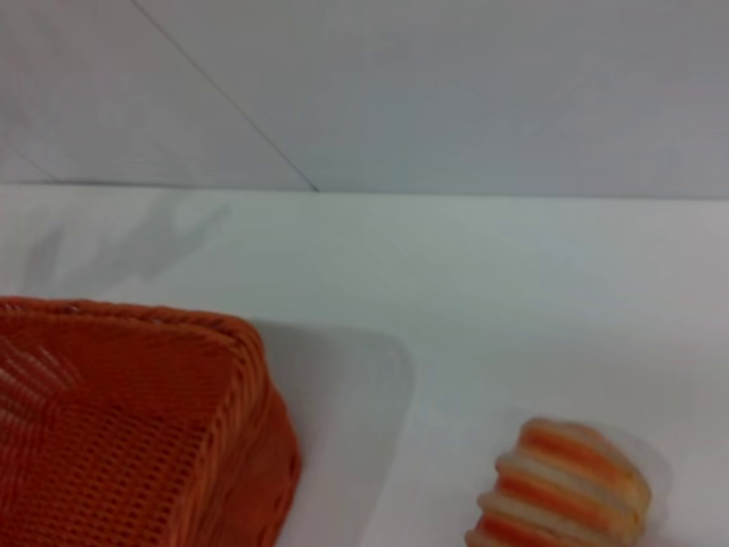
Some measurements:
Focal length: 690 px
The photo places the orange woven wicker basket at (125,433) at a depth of 467 mm.
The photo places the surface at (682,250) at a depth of 357 mm.
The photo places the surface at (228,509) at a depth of 324 mm.
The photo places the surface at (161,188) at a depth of 624 mm.
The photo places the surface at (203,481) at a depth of 297 mm.
